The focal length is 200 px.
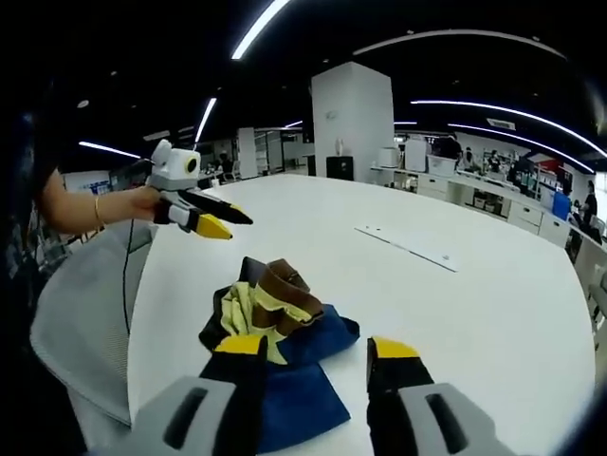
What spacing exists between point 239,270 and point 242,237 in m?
0.169

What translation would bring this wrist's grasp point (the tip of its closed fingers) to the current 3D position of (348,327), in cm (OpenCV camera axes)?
(3.1, 4.1, 9.1)

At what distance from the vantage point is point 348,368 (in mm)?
187

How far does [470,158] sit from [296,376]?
668.9cm

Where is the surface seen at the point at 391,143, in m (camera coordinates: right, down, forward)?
(1.303, -1.670, 2.834)

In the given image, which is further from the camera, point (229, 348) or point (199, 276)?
point (199, 276)

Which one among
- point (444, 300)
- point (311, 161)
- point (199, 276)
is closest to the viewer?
point (444, 300)

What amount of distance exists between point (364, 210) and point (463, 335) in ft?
1.809

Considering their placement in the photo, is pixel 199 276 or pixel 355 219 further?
pixel 355 219

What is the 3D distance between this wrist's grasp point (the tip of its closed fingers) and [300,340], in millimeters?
75

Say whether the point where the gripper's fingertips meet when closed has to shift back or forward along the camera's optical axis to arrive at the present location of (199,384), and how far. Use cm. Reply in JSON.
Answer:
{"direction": "back", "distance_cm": 7.4}

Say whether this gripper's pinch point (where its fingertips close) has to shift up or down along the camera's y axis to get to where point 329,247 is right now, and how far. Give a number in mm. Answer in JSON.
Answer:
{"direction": "up", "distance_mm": 49}

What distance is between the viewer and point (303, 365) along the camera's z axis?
17.7 centimetres

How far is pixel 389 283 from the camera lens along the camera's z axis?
1.042 ft

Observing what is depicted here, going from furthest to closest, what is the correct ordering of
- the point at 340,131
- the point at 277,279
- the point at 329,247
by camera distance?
the point at 340,131
the point at 329,247
the point at 277,279

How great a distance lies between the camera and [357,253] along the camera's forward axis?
1.377 feet

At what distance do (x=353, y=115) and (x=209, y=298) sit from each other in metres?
2.864

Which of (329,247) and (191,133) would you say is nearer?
(329,247)

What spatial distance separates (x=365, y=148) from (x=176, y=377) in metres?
3.031

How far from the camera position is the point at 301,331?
190 millimetres

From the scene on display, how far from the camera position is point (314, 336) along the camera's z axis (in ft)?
0.632

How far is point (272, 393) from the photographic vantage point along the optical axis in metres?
0.148

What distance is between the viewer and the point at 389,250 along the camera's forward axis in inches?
16.61

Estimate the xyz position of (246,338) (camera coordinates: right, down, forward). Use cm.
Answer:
(-3.5, 4.9, 9.3)

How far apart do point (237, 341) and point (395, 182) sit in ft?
10.302

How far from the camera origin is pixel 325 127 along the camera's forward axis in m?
2.785

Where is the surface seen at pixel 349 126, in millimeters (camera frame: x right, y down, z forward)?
(520, -1660, 2436)
